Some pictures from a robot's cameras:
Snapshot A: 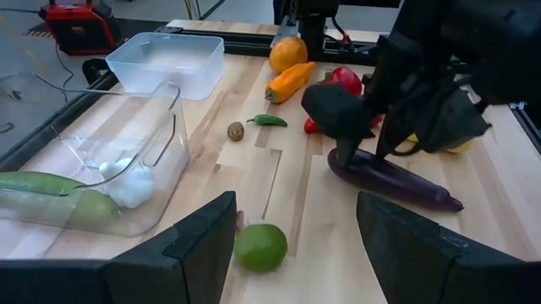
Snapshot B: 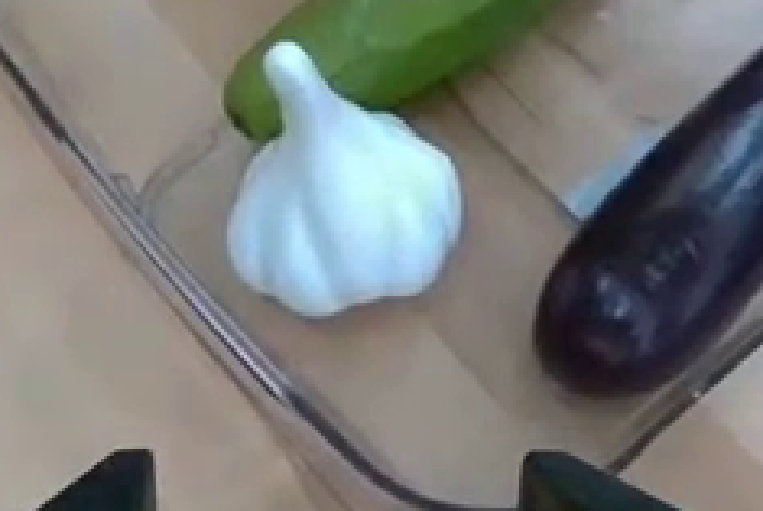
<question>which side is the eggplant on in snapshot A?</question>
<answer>right</answer>
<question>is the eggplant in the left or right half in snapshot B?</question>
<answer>right</answer>
